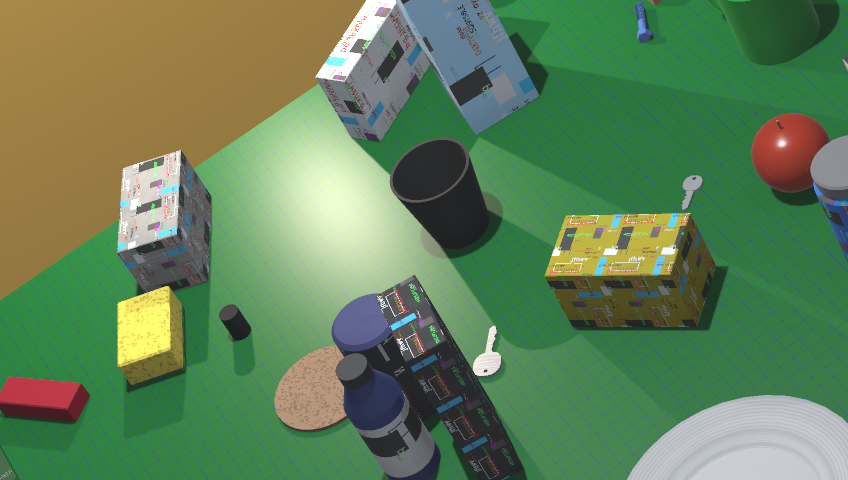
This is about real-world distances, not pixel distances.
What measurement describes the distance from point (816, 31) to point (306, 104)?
0.551 metres

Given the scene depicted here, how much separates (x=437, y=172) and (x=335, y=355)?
0.204 m

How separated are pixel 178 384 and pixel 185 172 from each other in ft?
0.764

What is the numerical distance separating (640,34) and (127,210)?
21.13 inches

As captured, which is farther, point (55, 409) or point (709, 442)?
point (55, 409)

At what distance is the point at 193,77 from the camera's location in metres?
3.404

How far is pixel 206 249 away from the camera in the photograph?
3.091m

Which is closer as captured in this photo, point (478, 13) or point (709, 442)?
point (709, 442)

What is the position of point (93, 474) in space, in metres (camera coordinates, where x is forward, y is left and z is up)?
(2.955, 0.316, -0.224)

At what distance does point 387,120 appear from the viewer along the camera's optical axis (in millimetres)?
3111

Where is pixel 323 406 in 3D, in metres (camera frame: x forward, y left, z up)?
(2.889, 0.094, -0.155)

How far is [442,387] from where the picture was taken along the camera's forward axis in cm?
265.4

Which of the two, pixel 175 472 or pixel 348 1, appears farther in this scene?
pixel 348 1

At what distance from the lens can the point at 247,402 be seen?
2.938 m

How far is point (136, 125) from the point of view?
3405 mm

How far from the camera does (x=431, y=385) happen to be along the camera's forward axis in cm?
264.8

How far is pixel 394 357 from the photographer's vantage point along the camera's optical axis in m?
2.766
